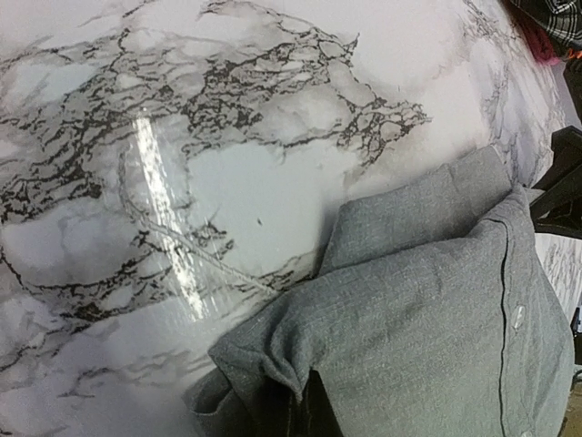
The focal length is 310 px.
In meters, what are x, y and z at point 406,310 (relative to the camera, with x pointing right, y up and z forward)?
(0.042, -0.032, 0.108)

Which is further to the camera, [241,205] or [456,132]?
[456,132]

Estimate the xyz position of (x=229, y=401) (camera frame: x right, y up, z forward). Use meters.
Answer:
(-0.021, -0.056, 0.085)

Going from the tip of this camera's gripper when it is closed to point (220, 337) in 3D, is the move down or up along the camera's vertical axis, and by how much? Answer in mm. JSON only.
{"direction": "up", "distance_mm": 19}

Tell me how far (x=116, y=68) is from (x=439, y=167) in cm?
14.9

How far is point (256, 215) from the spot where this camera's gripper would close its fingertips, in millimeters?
58

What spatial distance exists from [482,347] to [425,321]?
6.8 cm

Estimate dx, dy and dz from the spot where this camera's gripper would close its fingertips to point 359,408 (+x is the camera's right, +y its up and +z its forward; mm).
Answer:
(23, -17, 9)

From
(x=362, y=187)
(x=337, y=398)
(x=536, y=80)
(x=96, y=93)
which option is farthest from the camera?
(x=536, y=80)

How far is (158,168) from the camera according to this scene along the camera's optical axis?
80mm

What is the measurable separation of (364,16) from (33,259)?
16.6cm

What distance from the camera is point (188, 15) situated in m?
0.083

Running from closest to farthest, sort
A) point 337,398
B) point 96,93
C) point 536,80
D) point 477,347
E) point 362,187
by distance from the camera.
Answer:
1. point 96,93
2. point 337,398
3. point 362,187
4. point 477,347
5. point 536,80

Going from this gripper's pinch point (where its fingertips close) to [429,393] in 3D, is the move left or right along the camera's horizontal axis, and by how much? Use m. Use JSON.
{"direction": "right", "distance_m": 0.062}

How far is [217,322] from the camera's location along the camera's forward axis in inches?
3.44

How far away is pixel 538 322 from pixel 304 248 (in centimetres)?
22.5

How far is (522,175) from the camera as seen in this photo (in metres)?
0.221

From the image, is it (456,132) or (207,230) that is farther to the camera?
(456,132)

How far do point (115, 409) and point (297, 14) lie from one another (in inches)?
6.11

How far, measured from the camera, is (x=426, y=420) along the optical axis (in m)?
0.123

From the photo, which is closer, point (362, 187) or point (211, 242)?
point (211, 242)

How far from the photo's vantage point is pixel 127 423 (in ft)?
0.230

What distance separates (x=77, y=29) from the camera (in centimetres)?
6.5

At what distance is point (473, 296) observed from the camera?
13.1 centimetres

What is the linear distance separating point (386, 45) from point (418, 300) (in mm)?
121

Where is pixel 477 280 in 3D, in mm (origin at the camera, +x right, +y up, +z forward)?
(90, -28, 132)

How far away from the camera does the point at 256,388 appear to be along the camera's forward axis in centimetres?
8.5
